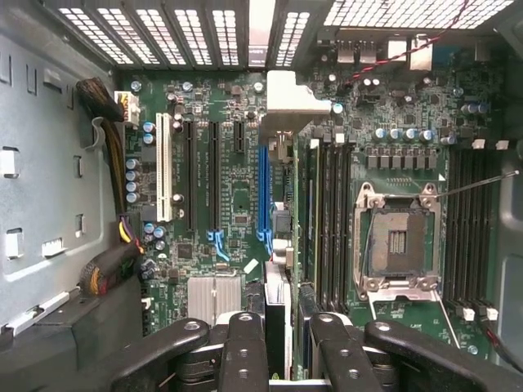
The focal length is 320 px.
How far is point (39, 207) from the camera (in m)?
0.169
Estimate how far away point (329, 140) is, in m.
0.253
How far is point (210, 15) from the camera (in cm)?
17.5
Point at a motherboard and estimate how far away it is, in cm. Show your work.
Position in the image: (360, 177)
Endpoints: (140, 216), (494, 209)
Size in the image = sqrt((494 - 140)^2 + (216 - 209)^2) = 354 px
True size ≈ 30.4 cm
Depth = focal length * true size / size in the image = 320 * 30.4 / 354 = 27.5 cm
